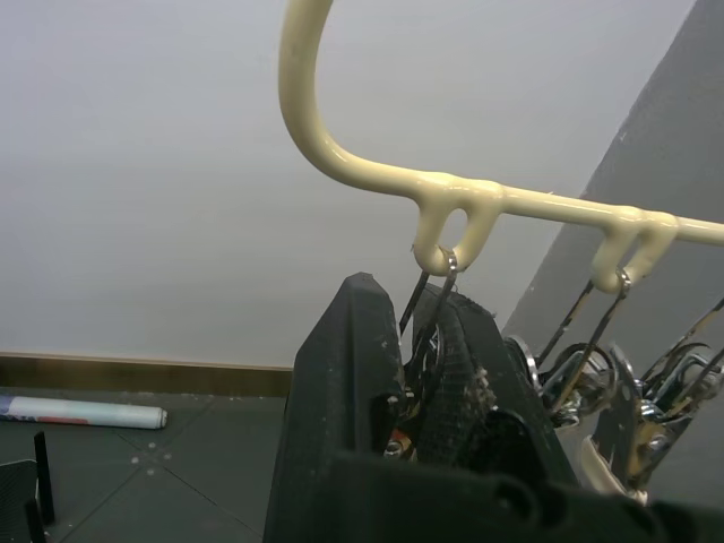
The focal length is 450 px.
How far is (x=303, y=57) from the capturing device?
8.1 centimetres

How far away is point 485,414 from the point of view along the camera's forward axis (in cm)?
6.5

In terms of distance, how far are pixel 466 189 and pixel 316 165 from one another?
0.105 feet

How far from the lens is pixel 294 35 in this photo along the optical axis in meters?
0.079

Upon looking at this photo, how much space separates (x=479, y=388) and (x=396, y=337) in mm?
16

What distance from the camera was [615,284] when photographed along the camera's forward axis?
0.134 m

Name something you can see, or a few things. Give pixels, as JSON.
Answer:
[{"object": "end clip", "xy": [424, 322]}]

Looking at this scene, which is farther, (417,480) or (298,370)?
(298,370)

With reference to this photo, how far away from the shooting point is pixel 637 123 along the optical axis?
0.710 meters

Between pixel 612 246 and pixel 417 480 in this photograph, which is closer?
pixel 417 480

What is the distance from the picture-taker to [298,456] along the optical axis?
63mm

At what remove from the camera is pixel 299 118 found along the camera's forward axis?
87 mm

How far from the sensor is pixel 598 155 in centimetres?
76.5

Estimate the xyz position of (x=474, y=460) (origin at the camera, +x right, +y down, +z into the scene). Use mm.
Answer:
(16, 27, 65)

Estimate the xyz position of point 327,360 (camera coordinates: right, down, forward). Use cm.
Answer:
(-0.6, 1.3, 7.0)

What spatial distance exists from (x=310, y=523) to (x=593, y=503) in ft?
0.109

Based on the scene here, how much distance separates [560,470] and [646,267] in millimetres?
100
